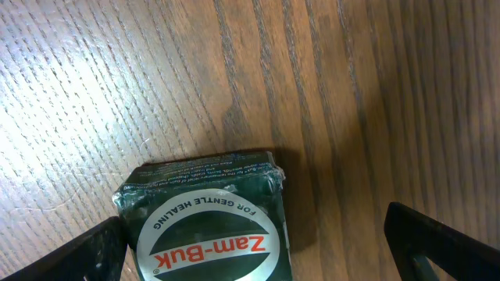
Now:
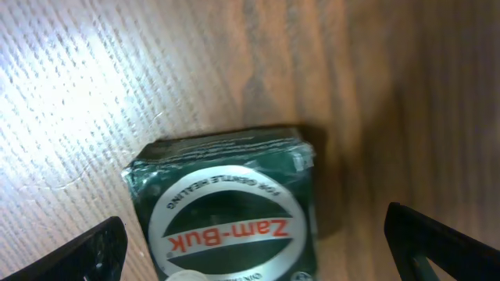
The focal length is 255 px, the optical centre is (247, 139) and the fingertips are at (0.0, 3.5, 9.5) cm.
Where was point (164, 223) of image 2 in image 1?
[151, 242]
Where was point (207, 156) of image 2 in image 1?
[190, 180]
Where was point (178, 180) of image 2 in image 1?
[164, 203]
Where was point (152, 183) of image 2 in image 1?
[140, 206]
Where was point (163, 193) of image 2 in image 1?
[150, 214]
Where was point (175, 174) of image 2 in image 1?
[161, 197]
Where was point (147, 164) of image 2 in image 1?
[135, 188]
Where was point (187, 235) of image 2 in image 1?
[172, 252]
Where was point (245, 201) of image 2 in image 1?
[225, 220]
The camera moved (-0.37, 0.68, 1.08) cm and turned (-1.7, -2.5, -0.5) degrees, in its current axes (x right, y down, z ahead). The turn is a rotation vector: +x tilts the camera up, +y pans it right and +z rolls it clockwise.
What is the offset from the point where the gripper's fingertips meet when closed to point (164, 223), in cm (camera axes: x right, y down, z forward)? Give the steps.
Same point in image 1: (151, 242)
Lens distortion: small
With the camera's turn undone = (151, 242) rotated by (1.7, 2.5, 0.5) degrees = (164, 231)
Parallax in y = 231 − 223 = 8 px, too small to triangulate
Estimated depth ≈ 9.1 cm
Right of the camera = (x − centre x) × depth ÷ focal length = (164 − 247) × 9.1 ÷ 255 = -3.0 cm
Down from the camera = (y − centre y) × depth ÷ focal length = (223 − 139) × 9.1 ÷ 255 = 3.0 cm
Offset = (right, down, depth) − fingertips = (-3.0, 3.0, 9.1) − (0.0, 3.5, 9.5) = (-3.0, -0.5, -0.4) cm
Would the fingertips close on that exact spot? maybe
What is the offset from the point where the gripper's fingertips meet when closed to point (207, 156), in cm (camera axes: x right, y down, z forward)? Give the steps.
Same point in image 1: (190, 180)
Lens distortion: small
With the camera's turn undone = (190, 180) rotated by (1.7, 2.5, 0.5) degrees = (201, 172)
Parallax in y = 172 − 156 = 16 px
Pixels from centre = 172 − 139 = 33 px
Depth = (focal length × move down − pixels from centre × move ahead) ÷ parallax = (255 × 0.68 − 33 × 1.08) ÷ 16 = (173.4 − 35.64) ÷ 16 = 137.76 ÷ 16 = 8.6 cm
Right of the camera = (x − centre x) × depth ÷ focal length = (207 − 247) × 8.6 ÷ 255 = -1.3 cm
Down from the camera = (y − centre y) × depth ÷ focal length = (156 − 139) × 8.6 ÷ 255 = 0.6 cm
Offset = (right, down, depth) − fingertips = (-1.3, 0.6, 8.6) − (0.0, 3.5, 9.5) = (-1.3, -2.9, -0.9) cm
Would the fingertips close on that exact spot? no
